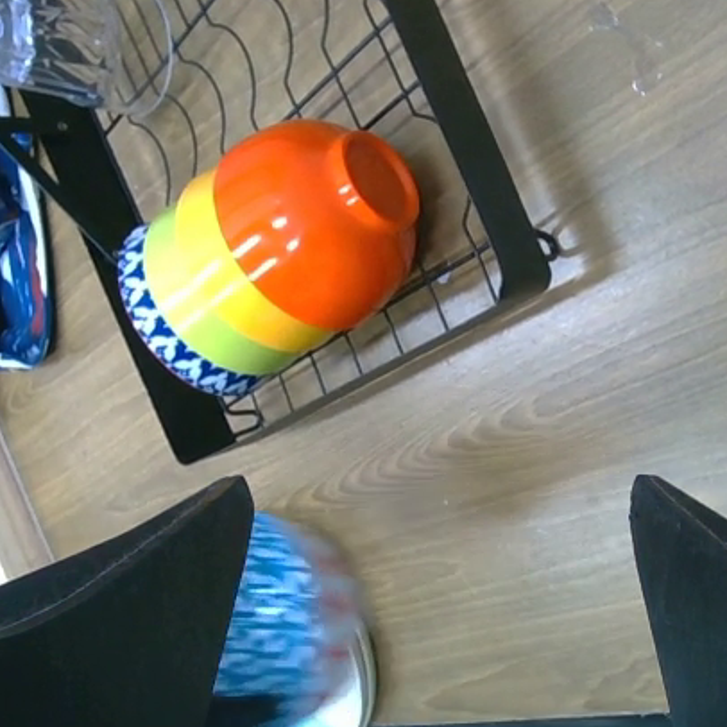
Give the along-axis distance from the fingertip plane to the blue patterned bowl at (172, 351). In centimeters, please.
18.5 cm

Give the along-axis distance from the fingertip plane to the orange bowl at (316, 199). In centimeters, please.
19.7 cm

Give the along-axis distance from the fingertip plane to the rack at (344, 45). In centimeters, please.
33.7 cm

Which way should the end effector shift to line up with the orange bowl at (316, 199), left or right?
Left

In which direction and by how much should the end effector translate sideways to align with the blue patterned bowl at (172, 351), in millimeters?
152 mm to the left

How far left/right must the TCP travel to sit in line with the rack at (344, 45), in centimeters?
6.2 cm to the left

